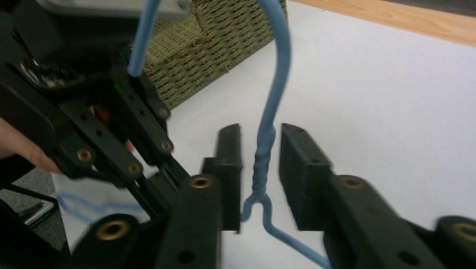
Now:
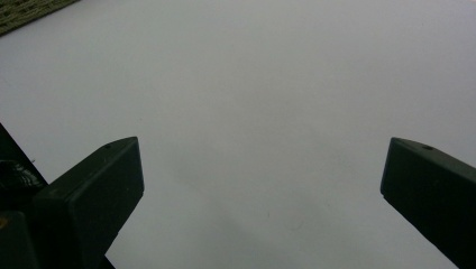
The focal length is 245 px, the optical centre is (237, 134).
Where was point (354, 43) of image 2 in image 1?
out of view
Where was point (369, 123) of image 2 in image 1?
out of view
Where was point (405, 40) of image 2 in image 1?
out of view
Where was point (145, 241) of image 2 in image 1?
out of view
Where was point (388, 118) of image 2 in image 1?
out of view
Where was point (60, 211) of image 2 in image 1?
on the gripper
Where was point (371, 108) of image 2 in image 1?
out of view
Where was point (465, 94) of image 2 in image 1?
out of view
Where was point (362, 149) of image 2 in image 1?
out of view
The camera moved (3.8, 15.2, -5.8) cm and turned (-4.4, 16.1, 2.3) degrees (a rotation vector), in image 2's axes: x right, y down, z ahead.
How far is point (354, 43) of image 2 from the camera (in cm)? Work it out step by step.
Match in image 1: out of view, so can't triangulate
Depth by eye ≈ 29.5 cm
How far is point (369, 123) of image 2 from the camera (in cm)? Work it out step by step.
Match in image 1: out of view, so can't triangulate
Depth by eye ≈ 23.3 cm
